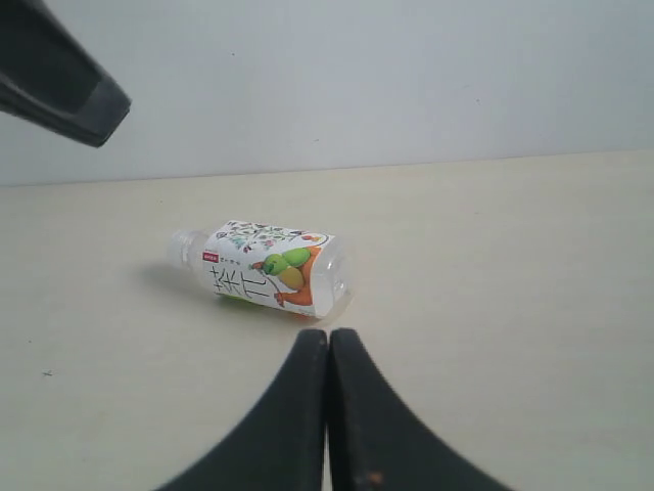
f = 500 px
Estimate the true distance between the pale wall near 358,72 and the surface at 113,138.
13.7 in

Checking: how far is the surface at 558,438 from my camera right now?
12.7 in

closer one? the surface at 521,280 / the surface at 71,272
The surface at 521,280

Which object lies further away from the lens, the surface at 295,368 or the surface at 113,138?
The surface at 113,138

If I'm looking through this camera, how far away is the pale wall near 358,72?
24.1 in

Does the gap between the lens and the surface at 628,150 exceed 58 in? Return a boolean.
False

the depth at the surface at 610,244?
18.9 in

